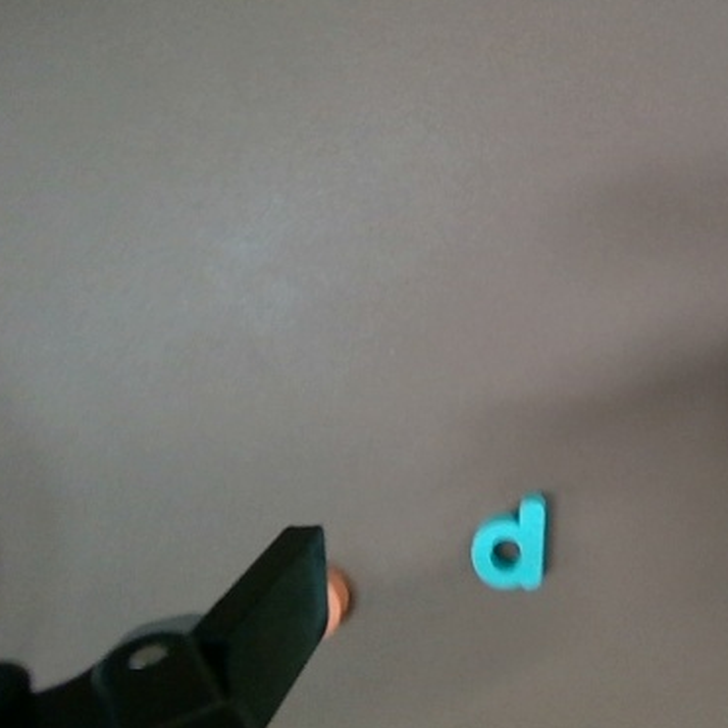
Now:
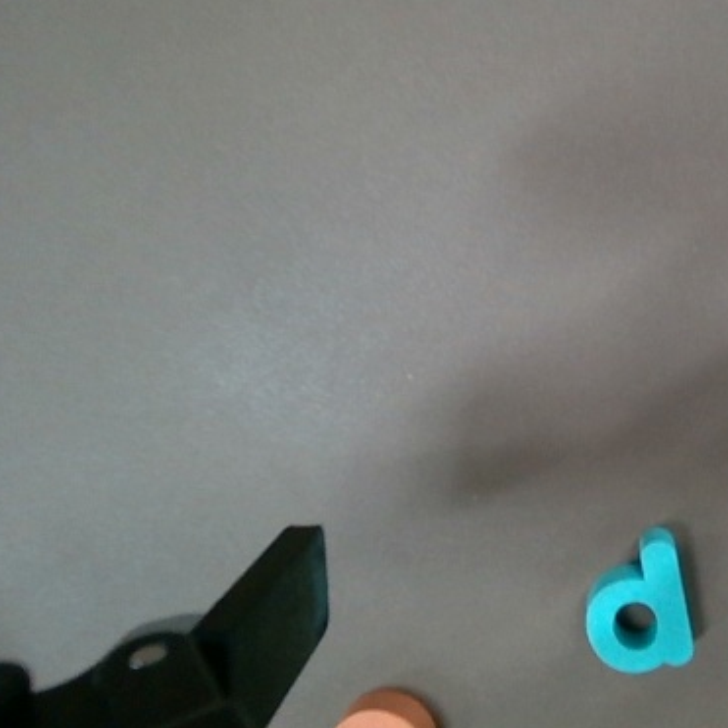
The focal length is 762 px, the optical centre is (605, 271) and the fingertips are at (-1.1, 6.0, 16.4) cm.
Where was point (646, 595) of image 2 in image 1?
[517, 536]
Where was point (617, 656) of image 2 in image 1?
[488, 573]
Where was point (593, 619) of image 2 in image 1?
[477, 544]
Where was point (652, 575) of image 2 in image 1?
[524, 524]
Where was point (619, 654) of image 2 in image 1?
[490, 572]
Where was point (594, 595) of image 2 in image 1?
[481, 529]
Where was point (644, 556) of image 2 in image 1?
[522, 509]
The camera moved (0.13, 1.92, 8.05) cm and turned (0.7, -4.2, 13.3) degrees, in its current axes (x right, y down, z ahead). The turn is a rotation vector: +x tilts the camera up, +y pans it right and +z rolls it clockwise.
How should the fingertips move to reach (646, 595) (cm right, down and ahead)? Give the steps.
In image 1: (517, 536)
Lens distortion: small
Without the rotation = (517, 536) rotated by (-0.7, 4.2, -13.3) degrees = (637, 552)
Disparity in y = 552 − 595 = -43 px
Pixels from centre = 552 − 271 = 281 px
Depth = (focal length × move down − pixels from centre × move ahead) ÷ disparity = (762 × 1.92 − 281 × 8.05) ÷ (-43) = (1463.04 − 2262.05) ÷ (-43) = -799.01 ÷ (-43) = 18.6 cm
Right of the camera = (x − centre x) × depth ÷ focal length = (646 − 605) × 18.6 ÷ 762 = 1.0 cm
Down from the camera = (y − centre y) × depth ÷ focal length = (595 − 271) × 18.6 ÷ 762 = 7.9 cm
From the fingertips = (right, down, depth) − fingertips = (1.0, 7.9, 18.6) − (-1.1, 6.0, 16.4) = (2.1, 1.9, 2.2) cm
If I closed now, would that point be between the fingertips? no
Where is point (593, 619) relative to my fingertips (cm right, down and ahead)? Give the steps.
In image 1: (477, 544)
Lens distortion: small
Without the rotation = (477, 544) rotated by (-0.7, 4.2, -13.3) degrees = (600, 568)
Disparity in y = 568 − 619 = -51 px
Pixels from centre = 568 − 271 = 297 px
Depth = (focal length × move down − pixels from centre × move ahead) ÷ disparity = (762 × 1.92 − 297 × 8.05) ÷ (-51) = (1463.04 − 2390.85) ÷ (-51) = -927.81 ÷ (-51) = 18.2 cm
Right of the camera = (x − centre x) × depth ÷ focal length = (593 − 605) × 18.2 ÷ 762 = -0.3 cm
Down from the camera = (y − centre y) × depth ÷ focal length = (619 − 271) × 18.2 ÷ 762 = 8.3 cm
From the fingertips = (right, down, depth) − fingertips = (-0.3, 8.3, 18.2) − (-1.1, 6.0, 16.4) = (0.8, 2.3, 1.8) cm
If I closed now, would that point be between the fingertips? no
